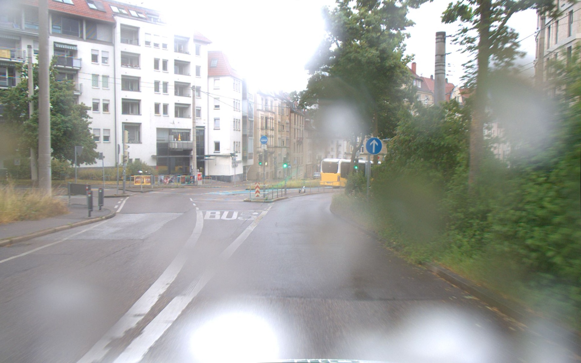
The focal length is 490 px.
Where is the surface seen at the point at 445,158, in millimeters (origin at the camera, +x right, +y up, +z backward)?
(3272, 411, -10628)

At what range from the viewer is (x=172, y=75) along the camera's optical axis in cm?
6533

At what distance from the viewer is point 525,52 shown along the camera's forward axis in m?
8.46

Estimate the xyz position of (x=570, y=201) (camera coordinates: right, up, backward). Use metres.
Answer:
(2.97, -0.24, -5.28)

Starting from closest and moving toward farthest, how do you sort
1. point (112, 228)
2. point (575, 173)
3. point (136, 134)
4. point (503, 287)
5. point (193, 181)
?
point (575, 173) → point (503, 287) → point (112, 228) → point (193, 181) → point (136, 134)

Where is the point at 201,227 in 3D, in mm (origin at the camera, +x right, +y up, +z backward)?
(-2986, -1484, -15631)

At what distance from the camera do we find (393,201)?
1380 centimetres

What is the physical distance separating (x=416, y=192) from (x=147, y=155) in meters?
55.9

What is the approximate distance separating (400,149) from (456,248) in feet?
13.5

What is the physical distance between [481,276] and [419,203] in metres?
5.03

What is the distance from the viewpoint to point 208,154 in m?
71.2

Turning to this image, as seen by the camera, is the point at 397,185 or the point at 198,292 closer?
the point at 198,292

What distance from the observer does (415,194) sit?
38.9 ft

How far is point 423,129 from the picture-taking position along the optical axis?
10.8 m

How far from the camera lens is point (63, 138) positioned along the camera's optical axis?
41.9 meters

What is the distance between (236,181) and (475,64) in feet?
216

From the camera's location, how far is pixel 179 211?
22282mm

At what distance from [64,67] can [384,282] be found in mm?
56521

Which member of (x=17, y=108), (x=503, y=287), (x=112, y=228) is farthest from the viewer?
(x=17, y=108)

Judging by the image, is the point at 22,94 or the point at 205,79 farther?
the point at 205,79

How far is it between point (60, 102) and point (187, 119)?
25.9 meters

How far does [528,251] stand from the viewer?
19.7 ft

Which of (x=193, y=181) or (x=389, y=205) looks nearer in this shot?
(x=389, y=205)
